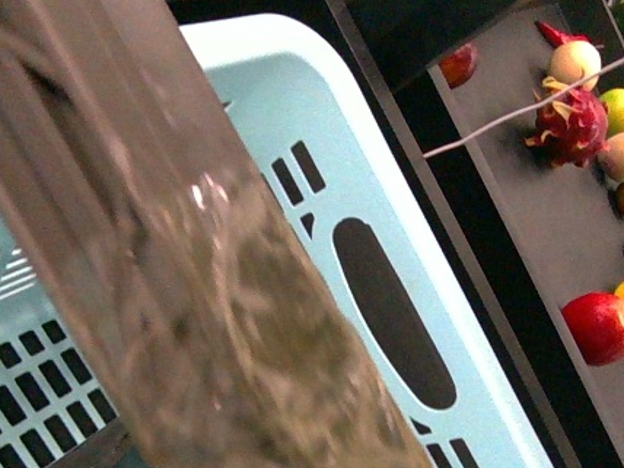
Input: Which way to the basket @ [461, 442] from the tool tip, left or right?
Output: Right.
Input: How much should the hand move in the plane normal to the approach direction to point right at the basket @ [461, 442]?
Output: Right: 5.5 centimeters / down: 14.3 centimeters.
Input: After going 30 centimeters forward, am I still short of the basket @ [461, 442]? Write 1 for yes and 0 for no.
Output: 0
